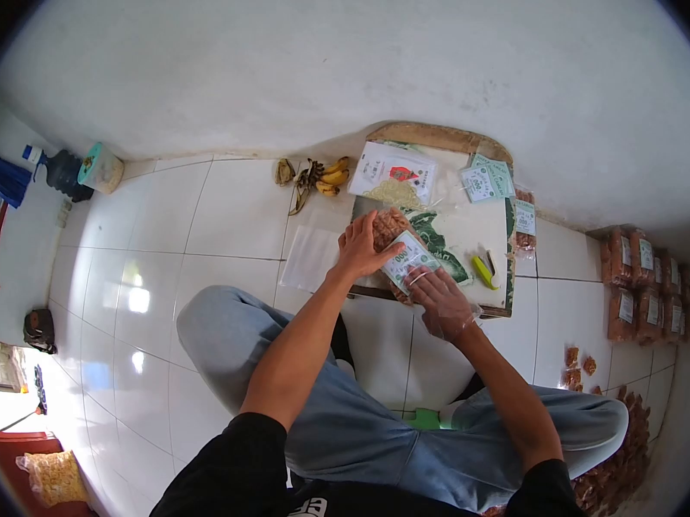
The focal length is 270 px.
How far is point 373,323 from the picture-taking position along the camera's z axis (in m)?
0.697

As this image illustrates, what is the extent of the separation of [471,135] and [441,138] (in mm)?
78

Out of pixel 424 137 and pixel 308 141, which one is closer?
pixel 424 137

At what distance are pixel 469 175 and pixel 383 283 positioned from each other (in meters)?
0.338

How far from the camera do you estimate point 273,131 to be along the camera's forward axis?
0.776 meters

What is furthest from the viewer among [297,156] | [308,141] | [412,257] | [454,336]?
[297,156]

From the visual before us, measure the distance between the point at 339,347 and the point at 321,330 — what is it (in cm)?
28.2

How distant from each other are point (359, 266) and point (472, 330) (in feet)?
0.779

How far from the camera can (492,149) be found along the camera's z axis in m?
0.550

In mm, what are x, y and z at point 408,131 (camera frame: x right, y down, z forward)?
(154, -314, 583)

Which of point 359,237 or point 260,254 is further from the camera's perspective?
point 260,254

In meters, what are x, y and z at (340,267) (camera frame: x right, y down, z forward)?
(-0.008, 0.015, 0.471)

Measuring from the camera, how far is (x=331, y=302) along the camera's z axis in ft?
1.328

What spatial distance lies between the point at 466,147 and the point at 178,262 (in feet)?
3.356

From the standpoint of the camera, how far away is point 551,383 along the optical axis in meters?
0.556

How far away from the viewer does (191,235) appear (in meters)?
0.859

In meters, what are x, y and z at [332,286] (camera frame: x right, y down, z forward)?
(-0.021, 0.044, 0.425)

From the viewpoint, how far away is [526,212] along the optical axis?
612 mm

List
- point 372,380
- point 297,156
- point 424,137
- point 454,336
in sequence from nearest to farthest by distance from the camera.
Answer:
point 454,336 < point 424,137 < point 372,380 < point 297,156

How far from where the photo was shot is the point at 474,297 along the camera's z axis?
52.6 cm

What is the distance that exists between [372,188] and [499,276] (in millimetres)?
352

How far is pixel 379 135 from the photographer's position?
623 millimetres

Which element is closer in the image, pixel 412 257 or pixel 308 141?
pixel 412 257
